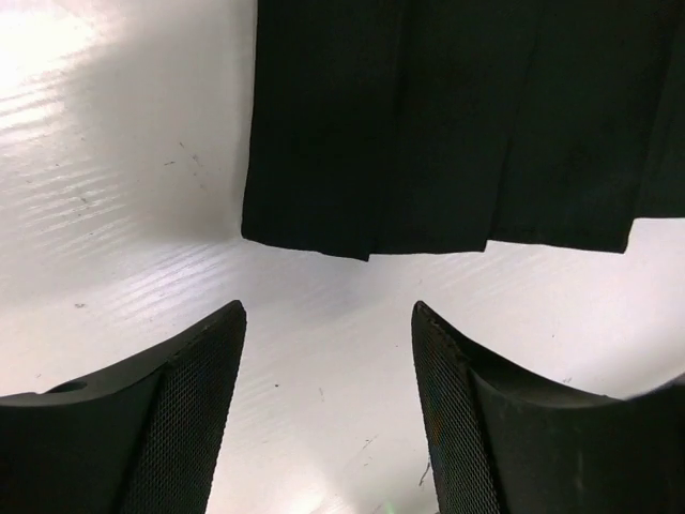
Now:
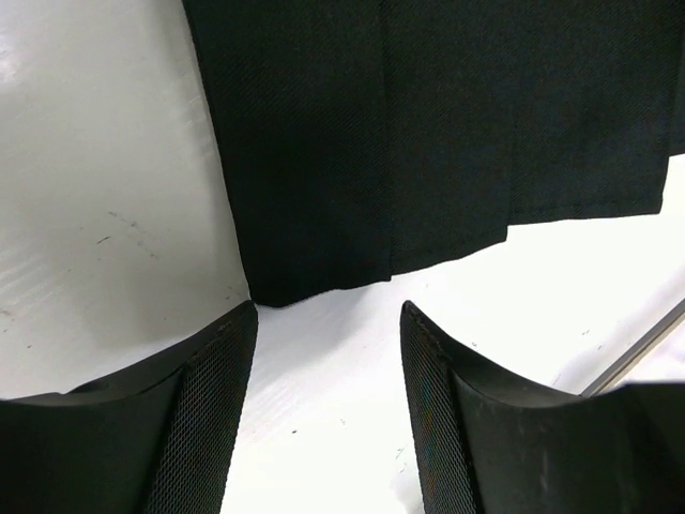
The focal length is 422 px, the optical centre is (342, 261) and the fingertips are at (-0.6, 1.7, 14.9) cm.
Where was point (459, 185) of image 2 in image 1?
[450, 189]
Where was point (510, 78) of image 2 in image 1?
[509, 107]
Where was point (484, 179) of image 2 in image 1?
[473, 188]
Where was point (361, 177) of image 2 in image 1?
[368, 161]
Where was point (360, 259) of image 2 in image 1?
[345, 231]
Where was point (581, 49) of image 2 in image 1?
[573, 98]
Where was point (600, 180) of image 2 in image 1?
[577, 214]
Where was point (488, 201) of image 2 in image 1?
[474, 210]
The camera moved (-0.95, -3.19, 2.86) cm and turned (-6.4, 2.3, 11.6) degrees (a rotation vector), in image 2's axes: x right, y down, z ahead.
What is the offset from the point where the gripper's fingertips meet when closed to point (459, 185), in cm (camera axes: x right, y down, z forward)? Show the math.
Same point in image 1: (450, 189)
Lens distortion: small
With the camera's turn undone = (450, 189) rotated by (6.4, -2.3, -11.6) degrees = (413, 121)
Disparity in y = 121 - 185 = -64 px
Pixels from centre = 121 - 261 = -140 px
Depth = (focal length * move down - pixels from centre * move ahead) / disparity = (422 * (-3.19) - (-140) * 2.86) / (-64) = (-1346.18 - (-400.4)) / (-64) = -945.78 / (-64) = 14.8 cm
Right of the camera = (x - centre x) * depth / focal length = (459 - 342) * 14.8 / 422 = 4.1 cm
Down from the camera = (y - centre y) * depth / focal length = (185 - 261) * 14.8 / 422 = -2.7 cm
From the fingertips = (right, down, depth) - fingertips = (4.1, -2.7, 14.8) - (-0.6, 1.7, 14.9) = (4.7, -4.4, -0.1) cm
Between the fingers? no
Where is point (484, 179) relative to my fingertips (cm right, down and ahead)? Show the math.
Same point in image 1: (473, 188)
Lens distortion: small
With the camera's turn undone = (473, 188) rotated by (6.4, -2.3, -11.6) degrees = (436, 116)
Disparity in y = 116 - 179 = -63 px
Pixels from centre = 116 - 261 = -145 px
Depth = (focal length * move down - pixels from centre * move ahead) / disparity = (422 * (-3.19) - (-145) * 2.86) / (-63) = (-1346.18 - (-414.7)) / (-63) = -931.48 / (-63) = 14.8 cm
Right of the camera = (x - centre x) * depth / focal length = (484 - 342) * 14.8 / 422 = 5.0 cm
Down from the camera = (y - centre y) * depth / focal length = (179 - 261) * 14.8 / 422 = -2.9 cm
From the fingertips = (right, down, depth) - fingertips = (5.0, -2.9, 14.8) - (-0.6, 1.7, 14.9) = (5.6, -4.6, -0.1) cm
Between the fingers? no
